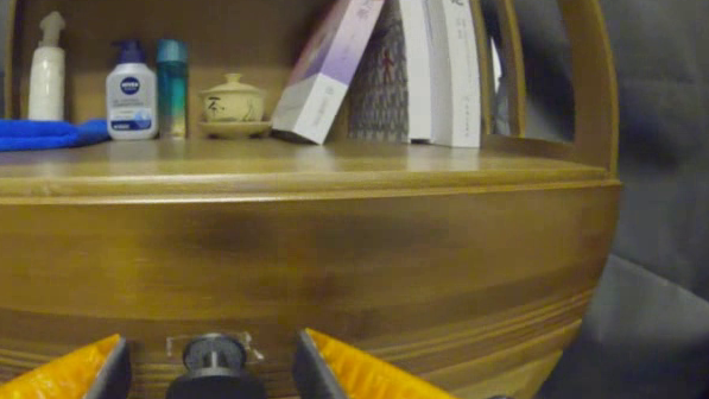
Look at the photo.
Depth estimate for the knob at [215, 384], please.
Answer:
9.7 centimeters
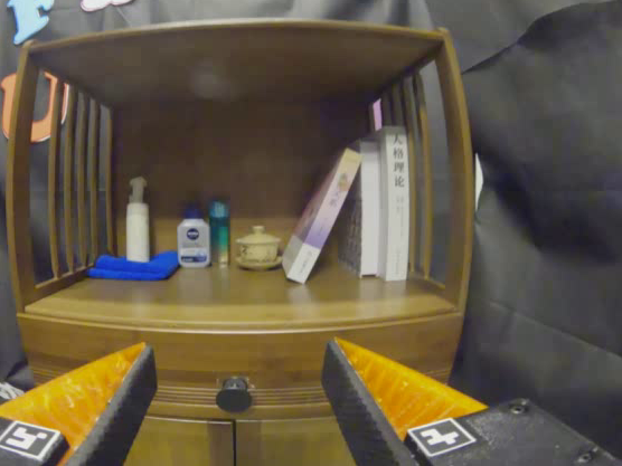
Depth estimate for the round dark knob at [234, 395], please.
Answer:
31.3 centimeters
